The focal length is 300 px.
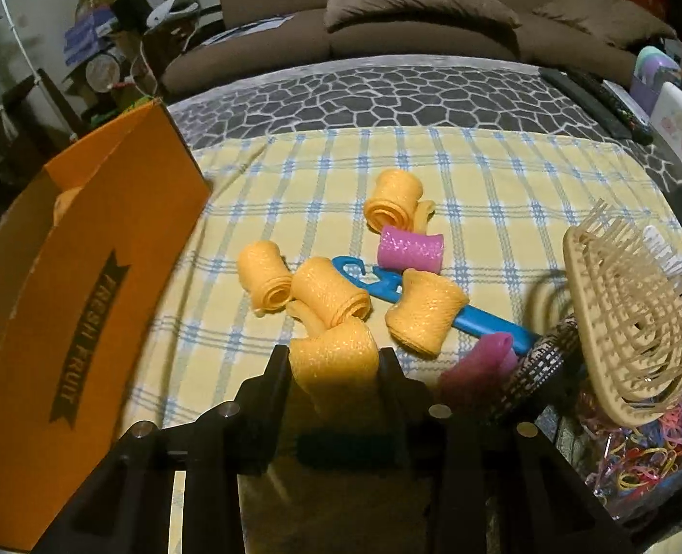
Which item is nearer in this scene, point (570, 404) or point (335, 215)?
point (570, 404)

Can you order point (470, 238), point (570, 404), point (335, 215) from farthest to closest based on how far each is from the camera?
point (335, 215), point (470, 238), point (570, 404)

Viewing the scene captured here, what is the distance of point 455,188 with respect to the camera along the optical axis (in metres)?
0.181

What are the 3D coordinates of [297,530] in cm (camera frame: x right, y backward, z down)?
(-1.8, -9.4, 11.1)

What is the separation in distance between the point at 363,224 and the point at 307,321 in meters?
0.072

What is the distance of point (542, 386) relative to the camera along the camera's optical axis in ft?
0.260

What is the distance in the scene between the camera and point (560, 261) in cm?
14.1

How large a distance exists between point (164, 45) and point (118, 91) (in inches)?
13.85

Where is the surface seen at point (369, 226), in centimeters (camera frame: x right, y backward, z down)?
(1.7, -17.7, -3.0)

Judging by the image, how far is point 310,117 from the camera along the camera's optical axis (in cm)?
26.7

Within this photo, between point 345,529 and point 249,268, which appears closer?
point 345,529

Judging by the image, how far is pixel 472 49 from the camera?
0.580m

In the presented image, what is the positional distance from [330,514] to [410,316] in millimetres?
93

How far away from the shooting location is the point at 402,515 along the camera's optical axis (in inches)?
3.65

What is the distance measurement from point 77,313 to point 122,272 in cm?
3.9

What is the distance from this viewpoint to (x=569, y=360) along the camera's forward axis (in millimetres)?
79

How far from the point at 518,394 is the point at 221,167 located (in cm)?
26.4

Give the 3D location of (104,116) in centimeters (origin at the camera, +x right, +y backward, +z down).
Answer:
(-123.2, -102.4, -84.7)

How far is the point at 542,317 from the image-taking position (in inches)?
5.03

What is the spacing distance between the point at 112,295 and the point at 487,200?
0.232 metres

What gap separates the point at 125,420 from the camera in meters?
0.127

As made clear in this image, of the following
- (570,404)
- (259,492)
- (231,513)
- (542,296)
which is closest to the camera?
(231,513)

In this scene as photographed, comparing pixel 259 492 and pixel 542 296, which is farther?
pixel 542 296
